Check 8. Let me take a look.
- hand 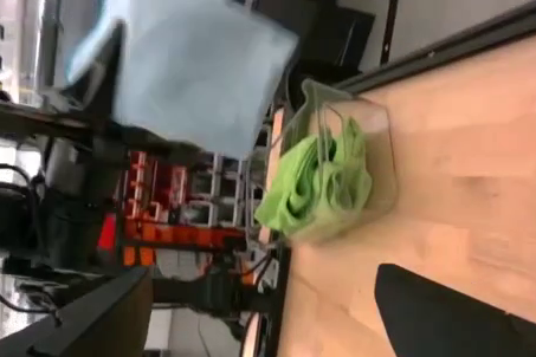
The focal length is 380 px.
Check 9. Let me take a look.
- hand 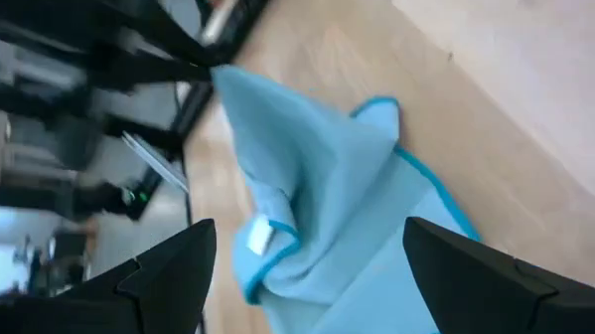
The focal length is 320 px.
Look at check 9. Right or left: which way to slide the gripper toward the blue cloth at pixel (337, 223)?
That's right.
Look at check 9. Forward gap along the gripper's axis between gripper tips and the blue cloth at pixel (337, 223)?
About 5.2 inches along the axis.
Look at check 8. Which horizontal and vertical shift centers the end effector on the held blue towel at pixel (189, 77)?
About 1.5 inches left and 2.1 inches up.
